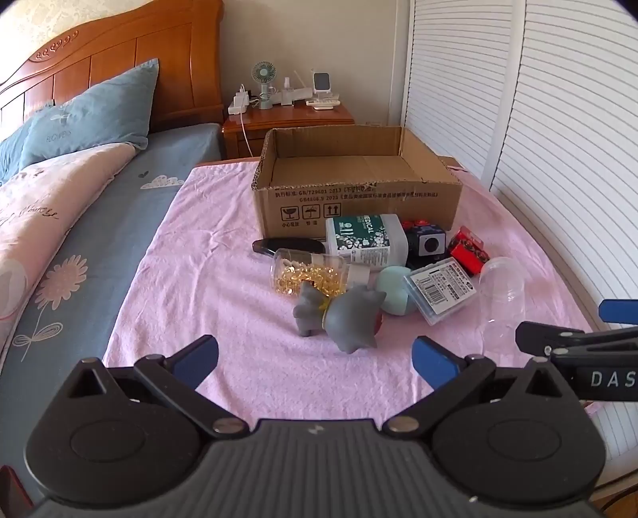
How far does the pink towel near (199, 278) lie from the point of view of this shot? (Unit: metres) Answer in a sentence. The pink towel near (199, 278) sits about 0.324 m away.
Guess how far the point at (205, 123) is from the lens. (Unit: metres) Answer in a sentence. Its depth is about 1.042 m.
